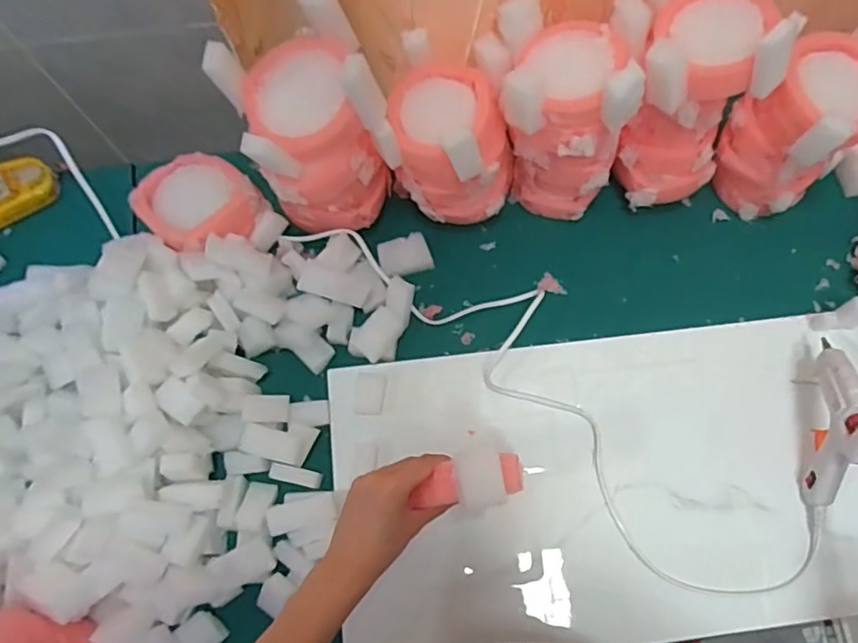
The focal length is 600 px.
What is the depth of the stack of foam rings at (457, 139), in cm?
56.6
